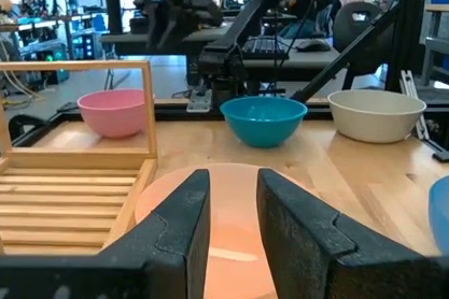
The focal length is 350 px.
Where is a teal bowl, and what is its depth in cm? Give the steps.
Pixel: (269, 129)
Edge pixels: (226, 122), (299, 122)
Size in pixels = 299 - 226 = 73 px
Real size ≈ 12.5 cm
Distance = focal length · real size / size in pixels = 350 · 12.5 / 73 = 59.9 cm
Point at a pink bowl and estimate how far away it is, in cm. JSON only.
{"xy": [104, 118], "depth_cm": 62.4}
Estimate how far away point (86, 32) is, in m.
4.615
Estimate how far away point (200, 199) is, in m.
0.083
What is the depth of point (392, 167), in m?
0.527
